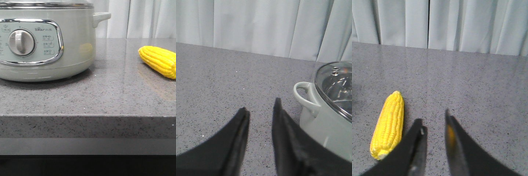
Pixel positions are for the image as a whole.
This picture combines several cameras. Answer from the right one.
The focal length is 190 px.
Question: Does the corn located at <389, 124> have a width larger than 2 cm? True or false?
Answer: true

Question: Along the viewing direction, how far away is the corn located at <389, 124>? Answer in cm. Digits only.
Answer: 34.4

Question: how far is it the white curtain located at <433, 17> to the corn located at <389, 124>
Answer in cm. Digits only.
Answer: 48.0

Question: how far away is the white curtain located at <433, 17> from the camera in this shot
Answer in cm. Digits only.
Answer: 70.4

